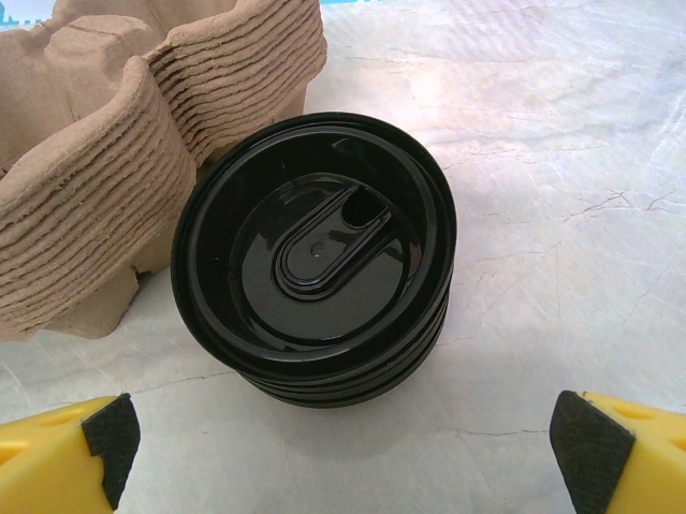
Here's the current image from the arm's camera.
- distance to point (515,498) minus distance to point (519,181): -8.3cm
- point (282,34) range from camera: 18.0cm
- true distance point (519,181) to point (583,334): 8.6cm
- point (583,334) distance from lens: 16.3cm
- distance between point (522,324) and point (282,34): 15.7cm
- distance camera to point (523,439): 14.2cm
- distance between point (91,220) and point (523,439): 15.7cm
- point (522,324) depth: 16.7cm
